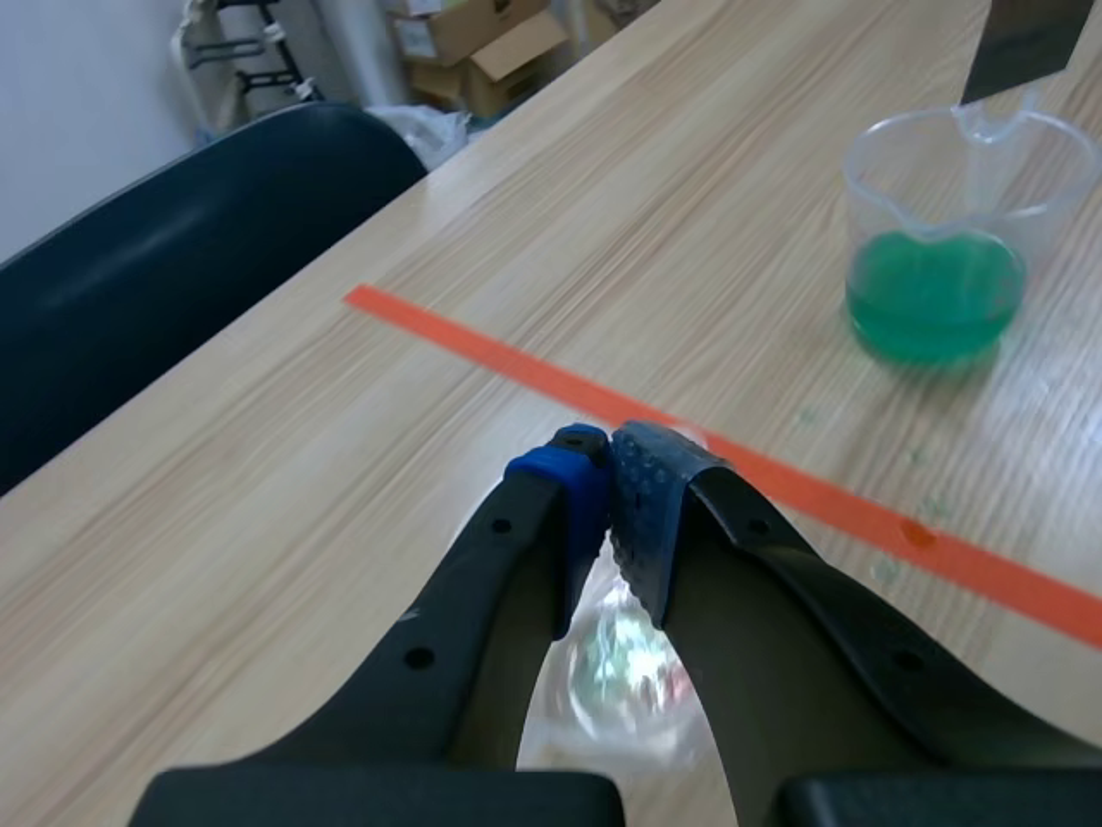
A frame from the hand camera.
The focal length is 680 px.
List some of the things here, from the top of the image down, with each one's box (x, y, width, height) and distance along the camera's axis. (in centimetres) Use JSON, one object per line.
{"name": "cardboard box", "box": [410, 12, 158, 105], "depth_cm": 217.0}
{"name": "black chair", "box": [0, 103, 425, 391], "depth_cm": 45.4}
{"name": "clear plastic cup", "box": [844, 103, 258, 261], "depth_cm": 34.3}
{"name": "clear plastic bag", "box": [367, 105, 101, 66], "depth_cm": 214.3}
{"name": "green liquid", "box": [847, 233, 179, 131], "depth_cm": 29.6}
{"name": "orange tape strip", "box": [346, 286, 756, 362], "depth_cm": 24.3}
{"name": "clear plastic bag", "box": [518, 543, 190, 232], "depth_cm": 25.1}

